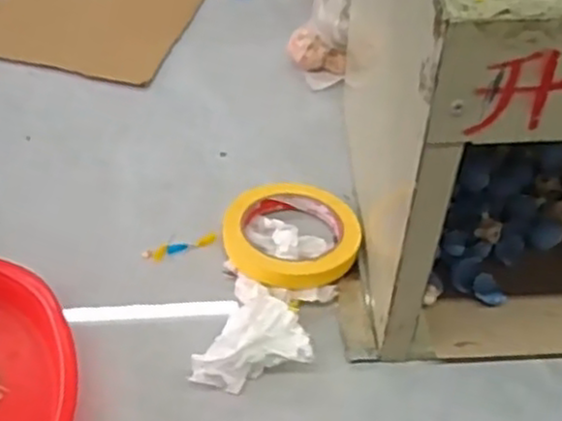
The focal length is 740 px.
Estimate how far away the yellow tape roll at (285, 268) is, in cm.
59.2
